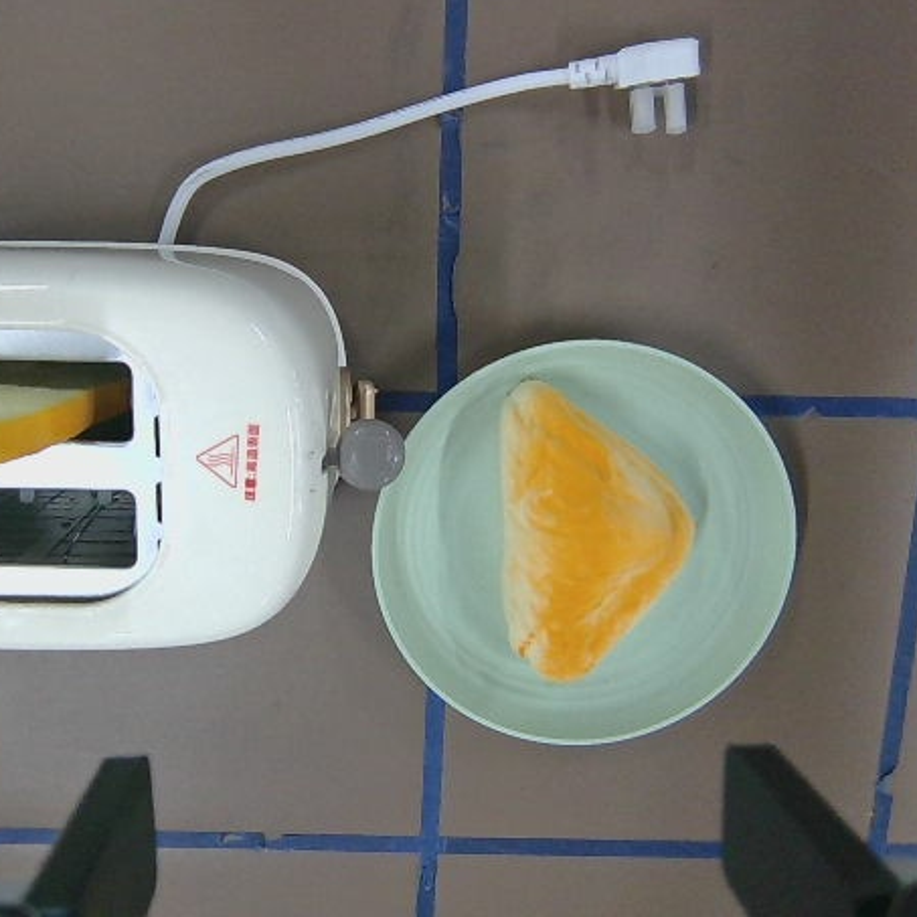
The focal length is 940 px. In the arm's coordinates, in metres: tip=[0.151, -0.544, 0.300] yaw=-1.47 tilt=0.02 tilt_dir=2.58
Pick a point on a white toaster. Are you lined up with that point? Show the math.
White toaster: pixel (167, 527)
Spot straight below the gripper: (397, 477)
Error right in the picture: about -0.076 m
Error up in the picture: about 0.011 m (measured in the arm's xy plane; from this camera angle, the point appears below the landing spot)
Picture right, in the arm's axes = (cos(yaw), sin(yaw)) = (cos(-1.47), sin(-1.47)) = (0.101, -0.995)
Picture up, in the arm's axes = (-sin(yaw), cos(yaw)) = (0.995, 0.101)
Move = error right * picture right + error up * picture up = -0.076 * (0.101, -0.995) + 0.011 * (0.995, 0.101) = (0.003, 0.077) m
New position = tip + move = (0.151, -0.544) + (0.003, 0.077) = (0.154, -0.467) m
Length of the move = sqrt(0.003^2 + 0.077^2) = 0.077 m
Lined up (within 0.02 m)? 0.077 >= 0.02, so no
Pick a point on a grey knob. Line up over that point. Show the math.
Grey knob: pixel (369, 446)
Spot straight below the gripper: (397, 477)
Error right in the picture: about -0.011 m
Error up in the picture: about 0.032 m
Picture right, in the arm's axes = (cos(yaw), sin(yaw)) = (cos(-1.47), sin(-1.47)) = (0.101, -0.995)
Picture up, in the arm's axes = (-sin(yaw), cos(yaw)) = (0.995, 0.101)
Move = error right * picture right + error up * picture up = -0.011 * (0.101, -0.995) + 0.032 * (0.995, 0.101) = (0.031, 0.014) m
New position = tip + move = (0.151, -0.544) + (0.031, 0.014) = (0.182, -0.530) m
Length of the move = sqrt(0.031^2 + 0.014^2) = 0.034 m
Lined up before the move (within 0.02 m)? 0.034 >= 0.02, so no
